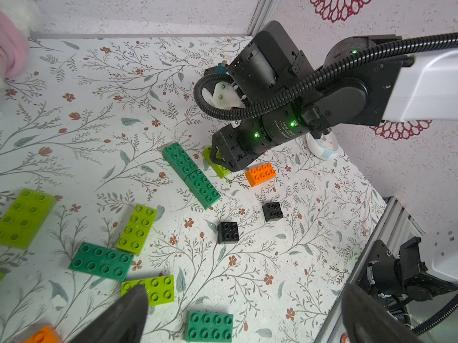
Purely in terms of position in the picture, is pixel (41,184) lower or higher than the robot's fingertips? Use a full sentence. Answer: In the picture, pixel (41,184) appears higher than the robot's fingertips.
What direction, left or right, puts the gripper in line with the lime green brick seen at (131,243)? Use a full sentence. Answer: Horizontally, the lime green brick seen at (131,243) is offset from the gripper to the left.
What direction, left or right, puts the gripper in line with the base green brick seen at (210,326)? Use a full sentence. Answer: Horizontally, the base green brick seen at (210,326) is offset from the gripper to the left.
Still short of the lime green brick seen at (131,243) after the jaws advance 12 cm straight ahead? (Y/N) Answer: Y
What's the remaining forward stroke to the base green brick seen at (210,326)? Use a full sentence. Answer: Along the gripper's pointing direction, the base green brick seen at (210,326) lies ahead of the fingertips by 10.3 cm.
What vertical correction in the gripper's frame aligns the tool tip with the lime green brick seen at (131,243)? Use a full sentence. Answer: The TCP, moving up or down in the tool frame to center on the lime green brick seen at (131,243), needs to go 11.7 cm down.
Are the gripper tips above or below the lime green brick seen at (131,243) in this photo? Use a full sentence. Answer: In the photo, the gripper tips are below the lime green brick seen at (131,243).
